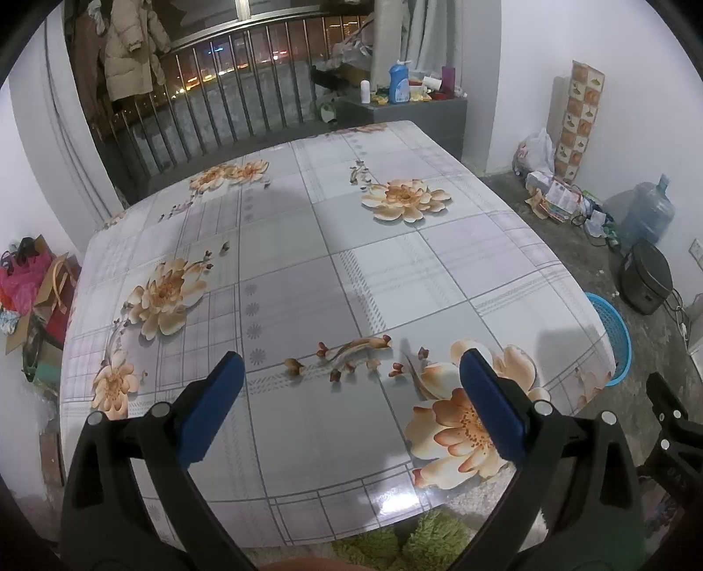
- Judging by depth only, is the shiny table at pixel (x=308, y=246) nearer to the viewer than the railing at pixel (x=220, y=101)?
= yes
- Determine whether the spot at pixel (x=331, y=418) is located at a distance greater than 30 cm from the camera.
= no
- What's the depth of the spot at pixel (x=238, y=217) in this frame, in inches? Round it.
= 13
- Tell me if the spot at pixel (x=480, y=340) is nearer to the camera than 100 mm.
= no
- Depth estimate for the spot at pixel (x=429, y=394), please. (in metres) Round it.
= 0.17
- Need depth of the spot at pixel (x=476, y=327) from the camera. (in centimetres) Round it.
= 20
